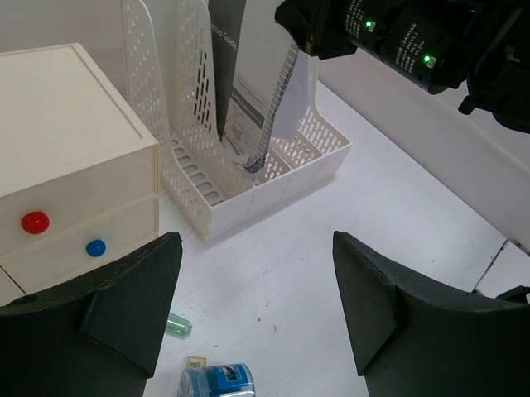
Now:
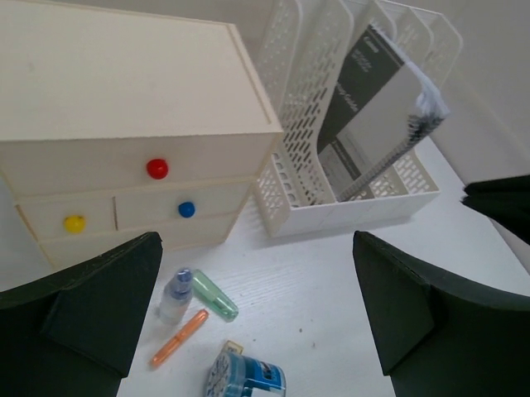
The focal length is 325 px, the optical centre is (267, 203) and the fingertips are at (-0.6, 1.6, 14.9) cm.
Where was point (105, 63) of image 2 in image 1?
out of view
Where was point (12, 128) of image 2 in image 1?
out of view
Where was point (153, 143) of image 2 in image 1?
[17, 199]
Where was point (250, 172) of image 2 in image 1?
[147, 190]
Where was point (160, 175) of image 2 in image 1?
[41, 229]
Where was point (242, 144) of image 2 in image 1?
[120, 167]
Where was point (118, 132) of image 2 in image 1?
out of view
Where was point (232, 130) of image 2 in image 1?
[101, 158]
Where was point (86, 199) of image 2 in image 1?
out of view
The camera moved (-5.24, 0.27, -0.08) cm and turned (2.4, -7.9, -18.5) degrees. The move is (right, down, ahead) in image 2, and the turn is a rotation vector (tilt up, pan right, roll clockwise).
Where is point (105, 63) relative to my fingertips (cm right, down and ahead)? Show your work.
Match in image 1: out of view, so can't triangulate
Depth ~ 28.0 cm
Right of the camera ~ -14.1 cm
Down from the camera ~ -12.2 cm
Offset = (right, down, depth) - fingertips = (-14.1, -12.2, 28.0) - (-0.6, 1.6, 14.9) = (-13.5, -13.8, 13.1) cm
Is that point where the fingertips would close? no
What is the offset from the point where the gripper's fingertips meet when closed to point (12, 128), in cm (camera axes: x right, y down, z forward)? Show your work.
Match in image 1: out of view, so can't triangulate
Depth ~ 21.9 cm
Right of the camera ~ -17.5 cm
Down from the camera ~ -5.1 cm
Offset = (right, down, depth) - fingertips = (-17.5, -5.1, 21.9) - (-0.6, 1.6, 14.9) = (-16.9, -6.7, 7.0) cm
Is that point where the fingertips would close? no
